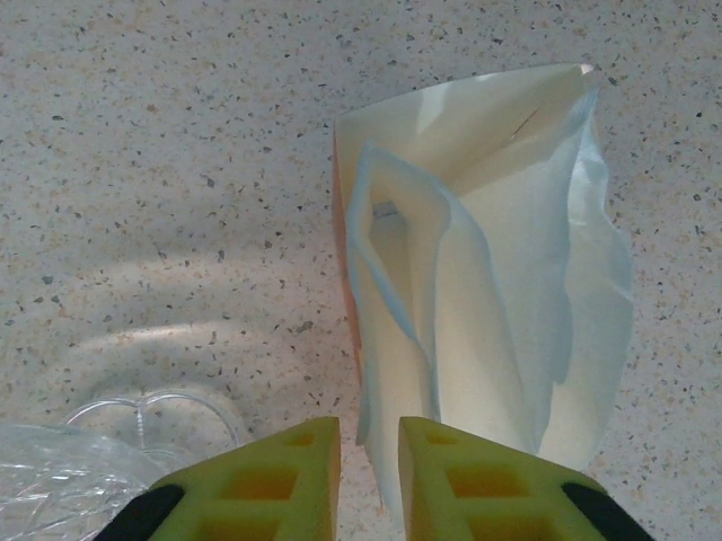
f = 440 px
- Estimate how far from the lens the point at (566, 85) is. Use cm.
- 20.2 centimetres from the camera.
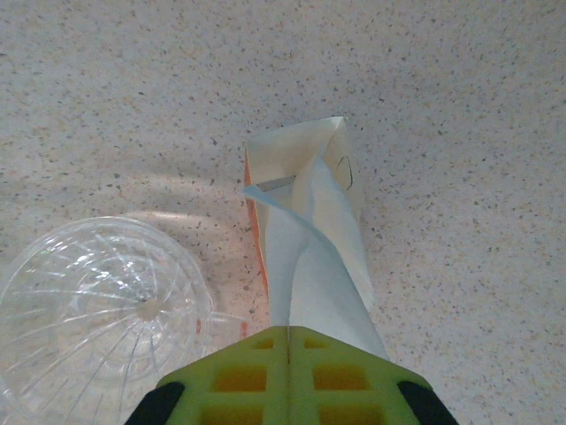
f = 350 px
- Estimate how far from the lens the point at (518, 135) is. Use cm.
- 30.4 centimetres from the camera.
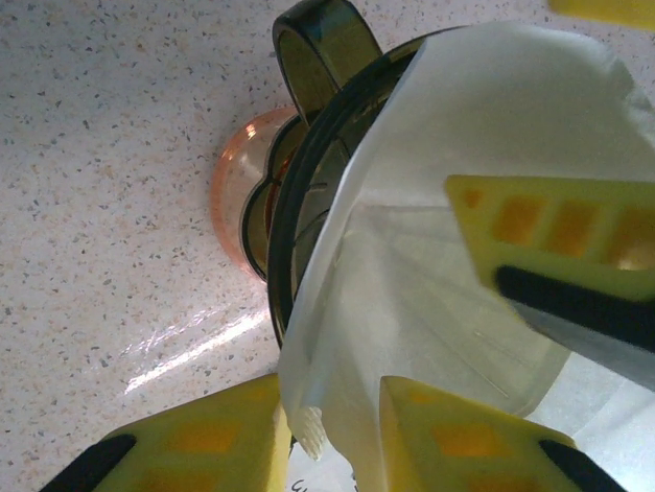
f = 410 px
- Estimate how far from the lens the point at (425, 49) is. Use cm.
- 8.3 centimetres from the camera.
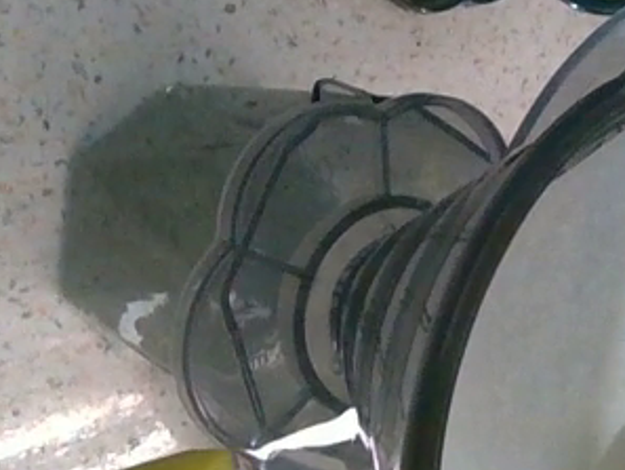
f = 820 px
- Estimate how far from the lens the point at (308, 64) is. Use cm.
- 27.7 centimetres from the camera.
